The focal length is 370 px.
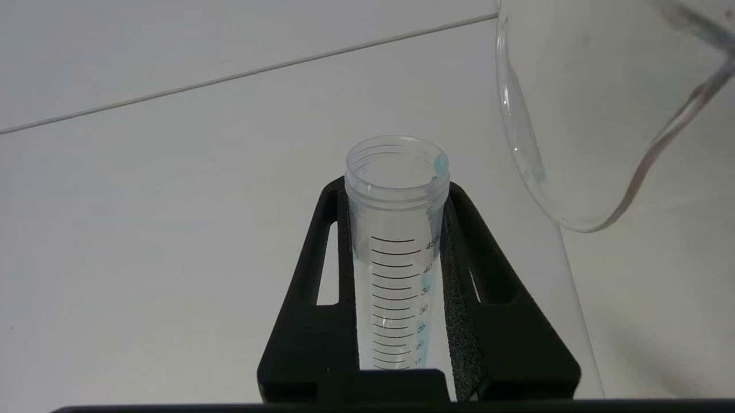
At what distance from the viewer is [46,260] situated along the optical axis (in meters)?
0.39

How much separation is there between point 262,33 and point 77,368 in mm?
401

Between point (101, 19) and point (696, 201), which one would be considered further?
point (101, 19)

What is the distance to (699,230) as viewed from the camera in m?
0.20

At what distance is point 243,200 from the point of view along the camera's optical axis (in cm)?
38.2

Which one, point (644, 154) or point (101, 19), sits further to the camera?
point (101, 19)

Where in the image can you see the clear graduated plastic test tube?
(398, 229)

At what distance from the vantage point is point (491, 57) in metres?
0.38

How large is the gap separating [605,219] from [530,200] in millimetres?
75

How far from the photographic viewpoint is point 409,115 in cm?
38.3

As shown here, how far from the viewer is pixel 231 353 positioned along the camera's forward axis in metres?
0.36

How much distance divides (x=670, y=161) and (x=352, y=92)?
0.905ft

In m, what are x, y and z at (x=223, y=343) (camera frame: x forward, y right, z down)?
(0.364, -0.139, 0.139)

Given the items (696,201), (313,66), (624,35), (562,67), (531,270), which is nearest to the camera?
(696,201)

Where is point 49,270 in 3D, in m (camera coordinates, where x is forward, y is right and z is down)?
(0.390, -0.335, 0.071)

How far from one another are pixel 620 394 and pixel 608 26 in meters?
0.31

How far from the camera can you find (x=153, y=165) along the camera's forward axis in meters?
0.39

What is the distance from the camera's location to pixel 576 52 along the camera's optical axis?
0.28 meters
